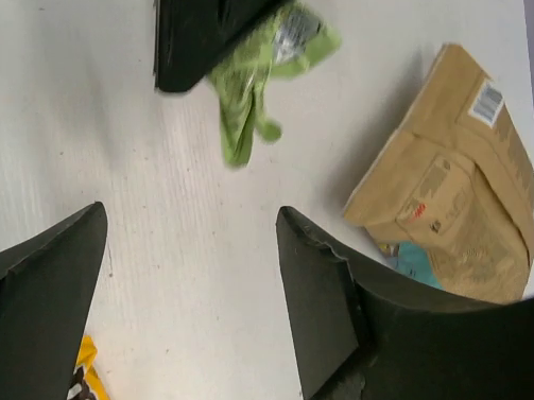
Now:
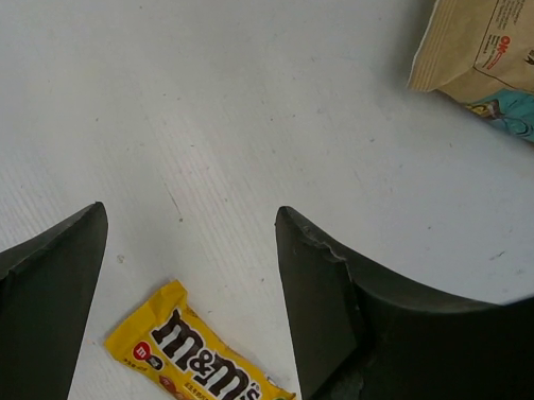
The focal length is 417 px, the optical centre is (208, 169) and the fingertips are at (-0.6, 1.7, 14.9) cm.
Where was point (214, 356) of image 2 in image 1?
out of view
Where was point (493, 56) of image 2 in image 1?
[410, 216]
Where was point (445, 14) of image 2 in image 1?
[385, 165]
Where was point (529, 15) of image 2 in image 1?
[442, 193]
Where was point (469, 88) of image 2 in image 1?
[385, 232]
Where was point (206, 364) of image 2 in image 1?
out of view
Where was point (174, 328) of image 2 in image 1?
[74, 386]
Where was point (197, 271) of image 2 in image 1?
[111, 329]
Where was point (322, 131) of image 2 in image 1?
[259, 226]
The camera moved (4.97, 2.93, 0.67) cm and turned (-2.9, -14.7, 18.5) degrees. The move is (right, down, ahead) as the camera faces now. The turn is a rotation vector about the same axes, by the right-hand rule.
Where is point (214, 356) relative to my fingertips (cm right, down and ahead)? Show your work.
Same point in image 1: out of view, so can't triangulate
Depth by eye ≈ 26.1 cm
Right of the camera = (x - centre x) × depth / focal length = (214 - 208) × 26.1 / 417 = 0.4 cm
Down from the camera = (y - centre y) × depth / focal length = (356 - 169) × 26.1 / 417 = 11.7 cm
Offset = (right, down, depth) - fingertips = (0.4, 11.7, 26.1) - (-0.6, 1.7, 14.9) = (1.0, 10.0, 11.2) cm
Between the fingers? no
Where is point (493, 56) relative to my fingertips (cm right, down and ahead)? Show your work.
Same point in image 1: (410, 216)
Lens distortion: small
Corrected for the turn = (410, 216) rotated by (2.9, 14.7, -18.5) degrees = (565, 104)
Parallax in x = 565 - 493 = 72 px
Pixels from centre = 565 - 208 = 357 px
Depth = (focal length × move right - pixels from centre × move ahead) / parallax = (417 × 4.97 - 357 × 0.67) / 72 = (2072.49 - 239.19) / 72 = 1833.3 / 72 = 25.5 cm
Right of the camera ≈ 17.7 cm
Down from the camera ≈ -7.0 cm
Offset = (right, down, depth) - fingertips = (17.7, -7.0, 25.5) - (-0.6, 1.7, 14.9) = (18.3, -8.7, 10.6) cm
Between the fingers? no
